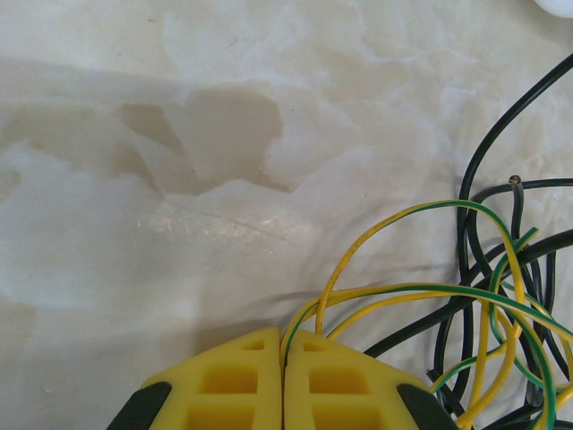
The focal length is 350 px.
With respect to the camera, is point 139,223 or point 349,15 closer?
point 139,223

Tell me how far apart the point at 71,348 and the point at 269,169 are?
6.0 centimetres

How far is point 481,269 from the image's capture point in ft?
0.420

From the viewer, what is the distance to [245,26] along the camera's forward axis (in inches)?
3.49

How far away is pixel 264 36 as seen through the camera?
91 mm

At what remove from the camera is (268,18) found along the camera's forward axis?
0.301ft

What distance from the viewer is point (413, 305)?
12.2 cm

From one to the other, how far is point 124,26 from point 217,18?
0.022 m

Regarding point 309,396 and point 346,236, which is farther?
point 346,236

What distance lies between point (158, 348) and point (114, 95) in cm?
5.7

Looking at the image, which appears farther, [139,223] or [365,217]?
[365,217]

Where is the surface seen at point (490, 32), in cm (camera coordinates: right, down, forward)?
(8.5, -7.5, 14.2)

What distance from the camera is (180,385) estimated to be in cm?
6.4

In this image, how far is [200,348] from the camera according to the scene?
0.085 metres

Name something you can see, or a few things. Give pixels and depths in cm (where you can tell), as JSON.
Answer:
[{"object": "black cable", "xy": [488, 139]}, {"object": "yellow-green cable", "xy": [403, 288]}, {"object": "tabletop", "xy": [179, 224], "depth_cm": 8.2}]

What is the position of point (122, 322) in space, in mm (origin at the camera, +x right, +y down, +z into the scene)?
(-34, 23, 76)

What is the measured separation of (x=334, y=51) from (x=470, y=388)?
136mm

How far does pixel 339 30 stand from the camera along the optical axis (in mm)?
103
